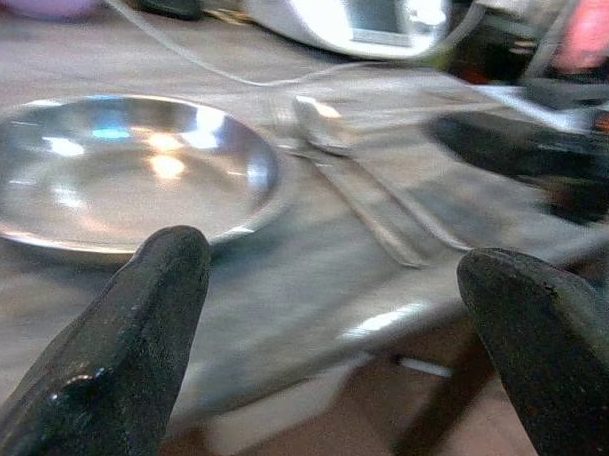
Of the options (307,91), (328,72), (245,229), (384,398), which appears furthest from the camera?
(384,398)

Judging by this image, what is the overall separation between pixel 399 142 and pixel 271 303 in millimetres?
241

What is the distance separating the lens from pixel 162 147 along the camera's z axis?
25.2 cm

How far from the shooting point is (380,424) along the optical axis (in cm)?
85.1

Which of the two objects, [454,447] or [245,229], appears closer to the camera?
[245,229]

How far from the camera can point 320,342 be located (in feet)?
0.588

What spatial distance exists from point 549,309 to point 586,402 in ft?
0.051

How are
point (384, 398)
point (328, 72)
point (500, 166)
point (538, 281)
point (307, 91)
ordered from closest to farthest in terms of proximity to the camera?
point (538, 281) → point (500, 166) → point (307, 91) → point (328, 72) → point (384, 398)

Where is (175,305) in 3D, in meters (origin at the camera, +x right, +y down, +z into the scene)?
(-0.025, 0.015, 0.079)

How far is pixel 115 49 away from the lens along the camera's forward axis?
41.7 cm

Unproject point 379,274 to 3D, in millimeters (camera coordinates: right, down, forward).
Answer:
(40, 25, 219)

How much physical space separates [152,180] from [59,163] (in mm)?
50

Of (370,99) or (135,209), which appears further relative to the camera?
(370,99)

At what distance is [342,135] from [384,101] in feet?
0.502

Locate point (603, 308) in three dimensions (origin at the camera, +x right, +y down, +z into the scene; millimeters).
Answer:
(50, 13, 67)

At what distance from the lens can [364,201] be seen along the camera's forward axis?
10.80 inches

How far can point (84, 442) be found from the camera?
0.181 ft

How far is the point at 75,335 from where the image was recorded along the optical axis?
0.062 meters

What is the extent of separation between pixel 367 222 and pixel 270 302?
95 millimetres

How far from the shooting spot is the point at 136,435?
65mm

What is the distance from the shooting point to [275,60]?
0.510 meters

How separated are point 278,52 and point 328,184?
338mm

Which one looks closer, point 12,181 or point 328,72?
point 12,181
